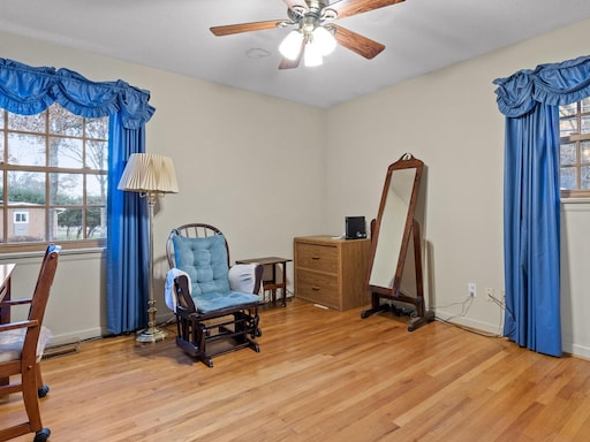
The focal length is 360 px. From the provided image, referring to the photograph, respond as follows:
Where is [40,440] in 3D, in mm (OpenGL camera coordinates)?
(-1223, -1057, -1794)

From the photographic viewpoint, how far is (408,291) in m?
3.84

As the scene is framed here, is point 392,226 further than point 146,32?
Yes

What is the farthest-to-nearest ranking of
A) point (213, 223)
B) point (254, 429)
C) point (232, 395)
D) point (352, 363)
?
point (213, 223)
point (352, 363)
point (232, 395)
point (254, 429)

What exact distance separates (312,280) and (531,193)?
2.40m

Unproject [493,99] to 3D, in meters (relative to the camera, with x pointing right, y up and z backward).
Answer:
(1.75, 1.07, -3.09)

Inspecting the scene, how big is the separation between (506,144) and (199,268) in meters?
2.82

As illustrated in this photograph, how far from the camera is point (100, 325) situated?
324cm

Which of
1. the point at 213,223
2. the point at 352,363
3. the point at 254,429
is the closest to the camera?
the point at 254,429

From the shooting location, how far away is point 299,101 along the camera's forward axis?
4588 mm

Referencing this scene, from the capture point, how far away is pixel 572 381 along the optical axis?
230cm

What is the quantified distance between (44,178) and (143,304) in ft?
4.44

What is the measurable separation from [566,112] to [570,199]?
722 mm

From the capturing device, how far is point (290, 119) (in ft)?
14.9

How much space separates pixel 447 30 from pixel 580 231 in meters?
1.83

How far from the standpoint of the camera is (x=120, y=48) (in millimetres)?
3057

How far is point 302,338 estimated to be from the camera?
311cm

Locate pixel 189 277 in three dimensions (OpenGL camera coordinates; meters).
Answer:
(-0.85, -0.46, -2.95)

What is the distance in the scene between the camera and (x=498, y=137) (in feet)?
10.1

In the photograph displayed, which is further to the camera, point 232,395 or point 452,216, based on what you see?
point 452,216

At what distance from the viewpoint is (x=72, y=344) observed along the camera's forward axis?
3.05m

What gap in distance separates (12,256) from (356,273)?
3.12m
